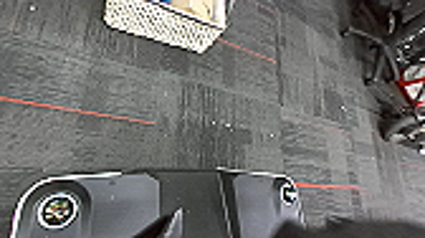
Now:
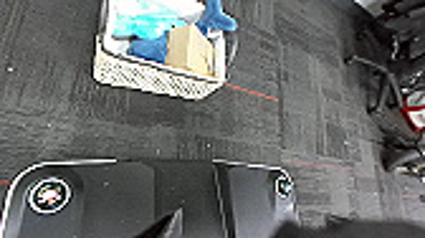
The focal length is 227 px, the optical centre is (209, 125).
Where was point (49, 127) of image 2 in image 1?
[66, 61]
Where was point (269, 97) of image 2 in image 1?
[268, 59]
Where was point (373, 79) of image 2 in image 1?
[369, 54]
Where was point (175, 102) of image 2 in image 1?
[179, 52]
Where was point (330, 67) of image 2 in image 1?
[326, 37]
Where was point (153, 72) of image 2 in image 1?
[158, 12]
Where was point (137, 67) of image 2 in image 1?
[144, 4]
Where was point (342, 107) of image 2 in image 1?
[339, 76]
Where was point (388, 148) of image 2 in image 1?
[385, 117]
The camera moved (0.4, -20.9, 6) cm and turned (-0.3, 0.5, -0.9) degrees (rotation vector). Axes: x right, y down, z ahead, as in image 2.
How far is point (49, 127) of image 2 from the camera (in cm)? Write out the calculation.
Match in image 1: (66, 61)
Lens distortion: small
With the camera's turn undone = (66, 61) rotated by (0.3, -0.5, 0.9) degrees = (64, 57)
Shift in y = 57 - 127 = -70 px
Pixels from centre = 57 - 125 = -68 px
Depth = (focal length · move down - pixels from centre · move ahead) / shift = (227 · (-20.9) - (-68) · 6) / (-70) = (-4744.3 - (-408)) / (-70) = -4336.3 / (-70) = 61.9 cm
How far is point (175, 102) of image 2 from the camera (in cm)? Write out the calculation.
Match in image 1: (179, 52)
Lens distortion: small
With the camera's turn undone = (179, 52) rotated by (0.3, -0.5, 0.9) degrees = (178, 50)
Shift in y = 50 - 102 = -52 px
Pixels from centre = 50 - 125 = -75 px
Depth = (focal length · move down - pixels from centre · move ahead) / shift = (227 · (-20.9) - (-75) · 6) / (-52) = (-4744.3 - (-450)) / (-52) = -4294.3 / (-52) = 82.6 cm
